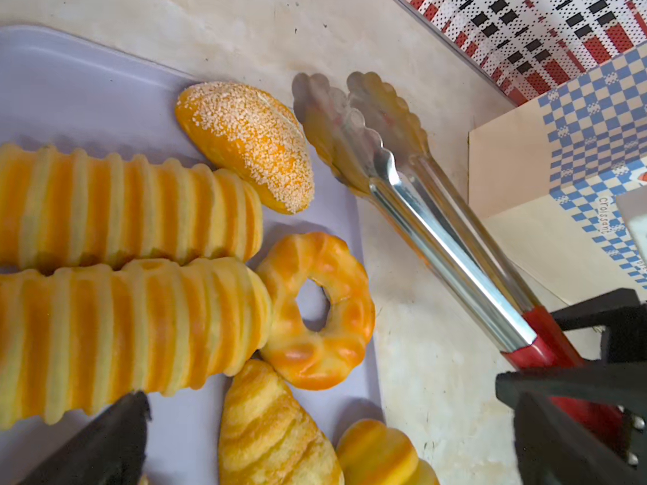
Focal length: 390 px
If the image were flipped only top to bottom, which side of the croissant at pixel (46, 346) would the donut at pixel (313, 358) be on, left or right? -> right
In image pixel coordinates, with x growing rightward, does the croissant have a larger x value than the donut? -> no
